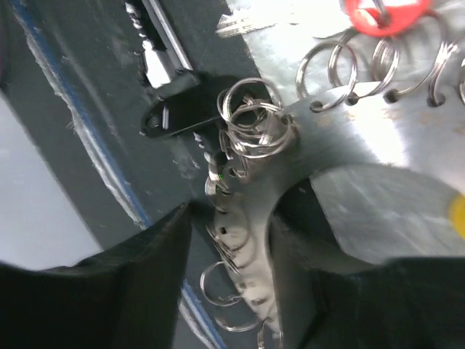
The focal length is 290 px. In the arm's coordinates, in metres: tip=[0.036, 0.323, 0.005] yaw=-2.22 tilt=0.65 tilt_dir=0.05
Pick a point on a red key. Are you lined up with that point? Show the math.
Red key: pixel (404, 12)
Where the gripper would land if lowered straight down: (227, 208)
Gap right in the picture ≈ 0.065 m
Gap up in the picture ≈ 0.085 m
Picture right, in the arm's axes = (cos(yaw), sin(yaw)) = (cos(-2.22), sin(-2.22)) = (-0.605, -0.797)
Picture up, in the arm's axes = (-sin(yaw), cos(yaw)) = (0.797, -0.605)
Move = gap right · picture right + gap up · picture up = 0.065 · (-0.605, -0.797) + 0.085 · (0.797, -0.605) = (0.028, -0.103) m
Goal = tip + move = (0.036, 0.323) + (0.028, -0.103) = (0.064, 0.220) m
Distance to move = √(0.028² + (-0.103)²) = 0.107 m
Lined up (within 0.02 m)? 0.107 ≥ 0.02, so no
